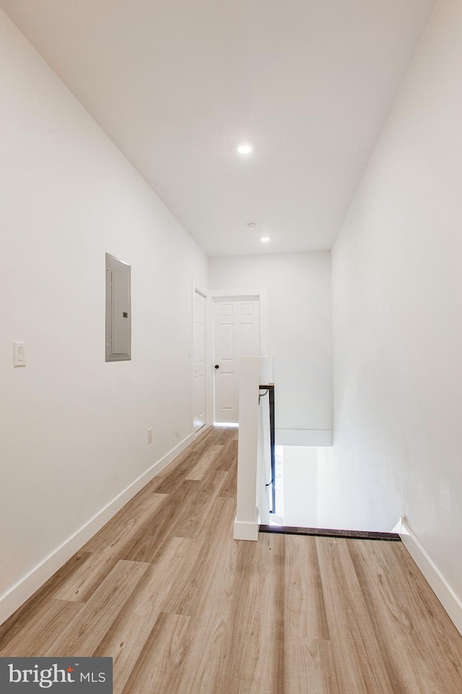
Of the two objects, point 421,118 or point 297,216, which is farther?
point 297,216

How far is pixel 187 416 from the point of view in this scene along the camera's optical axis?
4.19 meters

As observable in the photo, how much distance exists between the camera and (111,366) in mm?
2449

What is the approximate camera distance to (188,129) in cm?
241

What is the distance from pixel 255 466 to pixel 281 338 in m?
3.51

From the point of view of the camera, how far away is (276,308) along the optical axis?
546cm

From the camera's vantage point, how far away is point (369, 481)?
2906 millimetres

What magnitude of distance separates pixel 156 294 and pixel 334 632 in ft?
9.00

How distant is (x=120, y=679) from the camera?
1.17 meters

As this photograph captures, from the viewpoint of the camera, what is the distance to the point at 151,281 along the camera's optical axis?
3.21 m

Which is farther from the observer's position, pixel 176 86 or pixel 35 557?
pixel 176 86

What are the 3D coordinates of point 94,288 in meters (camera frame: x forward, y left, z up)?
(2.24, 0.85, 0.37)

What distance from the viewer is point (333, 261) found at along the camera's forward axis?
5105 millimetres

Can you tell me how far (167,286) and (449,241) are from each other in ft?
8.79

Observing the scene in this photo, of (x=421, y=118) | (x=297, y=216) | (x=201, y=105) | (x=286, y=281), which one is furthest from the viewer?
(x=286, y=281)

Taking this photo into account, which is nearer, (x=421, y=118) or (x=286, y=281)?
(x=421, y=118)

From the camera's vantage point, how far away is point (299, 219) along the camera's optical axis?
13.5 ft

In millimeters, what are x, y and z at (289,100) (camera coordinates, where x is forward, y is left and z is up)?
(2146, -352, 1476)

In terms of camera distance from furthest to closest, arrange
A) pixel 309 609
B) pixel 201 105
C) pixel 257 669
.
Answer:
pixel 201 105, pixel 309 609, pixel 257 669

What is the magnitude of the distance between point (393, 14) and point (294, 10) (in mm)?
444

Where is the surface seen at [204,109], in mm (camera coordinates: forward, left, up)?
(2223, 163, 1471)

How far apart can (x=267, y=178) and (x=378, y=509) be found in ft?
9.20

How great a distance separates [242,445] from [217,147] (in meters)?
2.12
